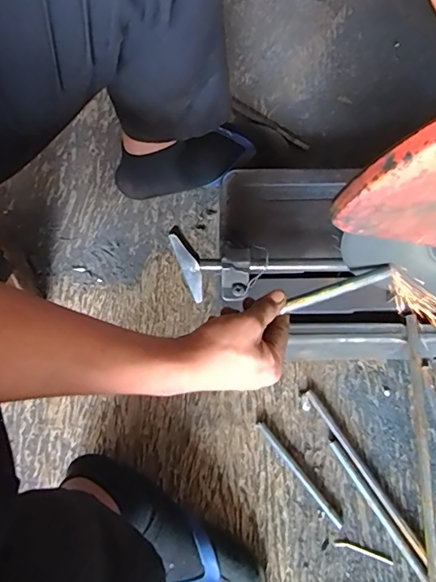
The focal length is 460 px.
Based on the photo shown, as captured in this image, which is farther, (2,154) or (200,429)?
(200,429)

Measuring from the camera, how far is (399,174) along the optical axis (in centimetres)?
26.3

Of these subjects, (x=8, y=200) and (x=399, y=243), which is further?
(x=8, y=200)

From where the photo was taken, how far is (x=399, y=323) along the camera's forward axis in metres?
0.57

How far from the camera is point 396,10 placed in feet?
2.63

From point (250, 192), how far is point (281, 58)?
31.8 centimetres

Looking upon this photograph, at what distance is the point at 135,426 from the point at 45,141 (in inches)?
14.60

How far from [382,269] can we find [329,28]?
59.4 centimetres

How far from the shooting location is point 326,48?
79.4 centimetres

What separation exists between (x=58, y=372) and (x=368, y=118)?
0.66m

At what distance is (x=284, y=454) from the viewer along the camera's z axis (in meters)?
0.58

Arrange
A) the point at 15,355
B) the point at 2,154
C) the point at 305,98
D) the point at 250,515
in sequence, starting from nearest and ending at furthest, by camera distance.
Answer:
the point at 15,355
the point at 2,154
the point at 250,515
the point at 305,98

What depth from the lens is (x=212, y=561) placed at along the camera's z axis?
503mm

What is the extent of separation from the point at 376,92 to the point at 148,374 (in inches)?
25.97

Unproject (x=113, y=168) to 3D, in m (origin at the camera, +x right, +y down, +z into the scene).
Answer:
(-0.167, -0.195, 0.727)

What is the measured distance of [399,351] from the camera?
60.2cm

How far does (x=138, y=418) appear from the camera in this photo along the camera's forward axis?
602 millimetres

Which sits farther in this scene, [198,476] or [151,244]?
[151,244]

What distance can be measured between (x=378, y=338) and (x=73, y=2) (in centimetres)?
46.4

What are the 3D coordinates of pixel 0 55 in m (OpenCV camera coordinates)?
(-0.162, -0.176, 0.341)

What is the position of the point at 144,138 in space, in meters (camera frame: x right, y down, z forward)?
(-0.089, -0.187, 0.559)

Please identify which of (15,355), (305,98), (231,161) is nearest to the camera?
(15,355)

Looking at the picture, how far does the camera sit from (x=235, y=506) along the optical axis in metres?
0.56
